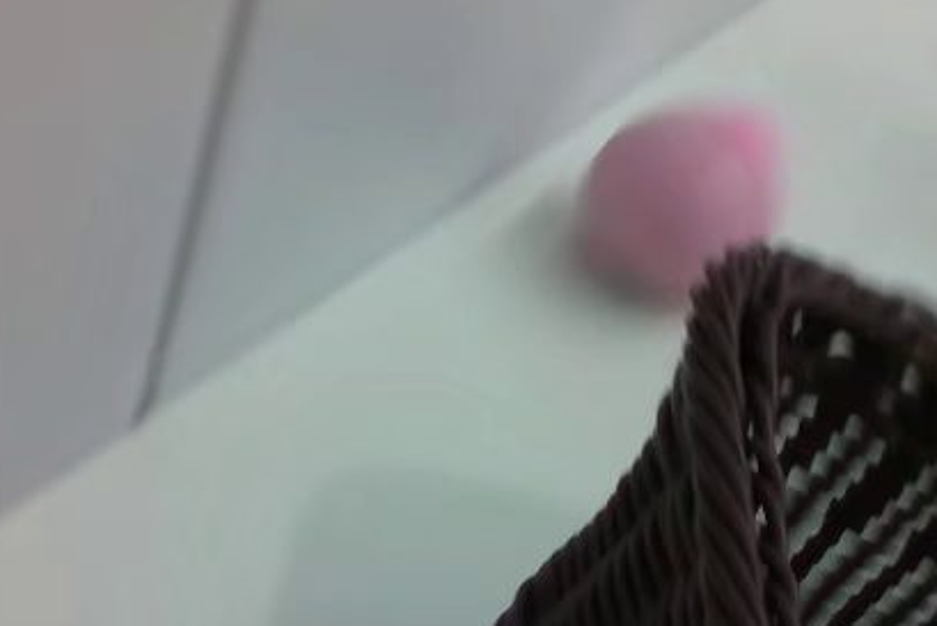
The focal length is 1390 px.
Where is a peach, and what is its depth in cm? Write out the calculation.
Position in the image: (683, 189)
Opposite edges: (678, 106), (678, 308)
Span in pixels = 308 - 106 = 202 px
True span ~ 6.7 cm
Distance from the camera = focal length * true span / span in pixels = 1390 * 6.7 / 202 = 46.1 cm
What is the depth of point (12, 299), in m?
0.292
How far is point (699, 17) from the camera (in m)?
0.567
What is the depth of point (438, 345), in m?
0.435
